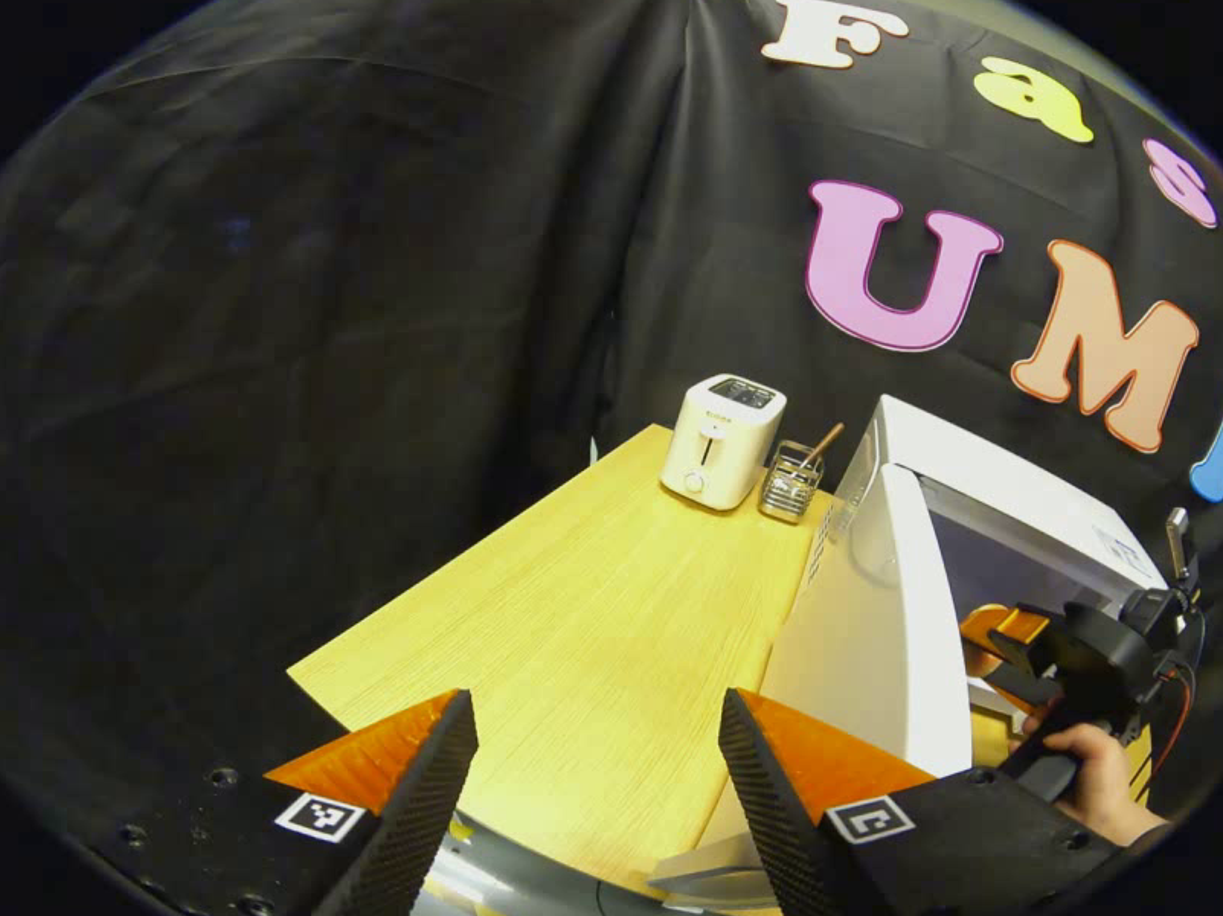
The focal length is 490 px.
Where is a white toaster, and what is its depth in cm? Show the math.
Position in the image: (723, 442)
Edge pixels: (676, 424), (765, 457)
Span in pixels = sqrt((765 - 676)^2 + (457 - 424)^2) = 95 px
Actual span ≈ 13.8 cm
Distance = focal length * actual span / span in pixels = 490 * 13.8 / 95 = 71.2 cm
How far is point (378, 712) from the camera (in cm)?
31.8
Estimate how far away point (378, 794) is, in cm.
7.4
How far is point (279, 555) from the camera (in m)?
0.46
